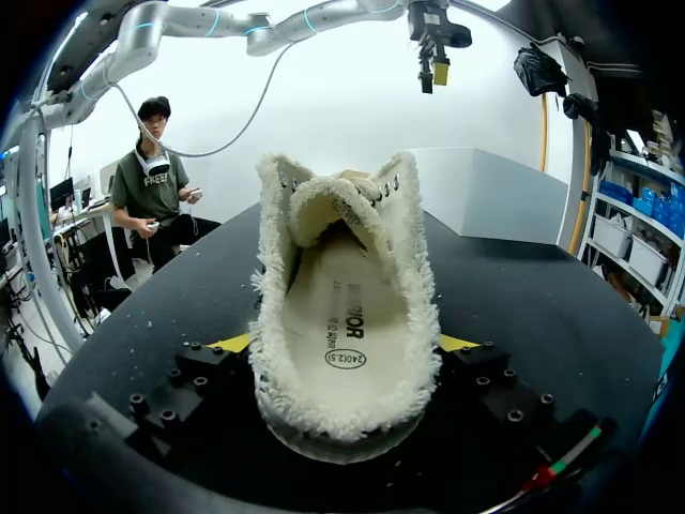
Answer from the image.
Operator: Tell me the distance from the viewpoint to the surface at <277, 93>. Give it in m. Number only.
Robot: 1.230
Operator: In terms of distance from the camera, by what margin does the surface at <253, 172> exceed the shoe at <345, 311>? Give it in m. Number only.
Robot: 1.364
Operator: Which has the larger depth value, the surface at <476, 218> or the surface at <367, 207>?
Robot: surface at <476, 218>
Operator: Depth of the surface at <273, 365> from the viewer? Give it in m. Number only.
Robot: 0.062
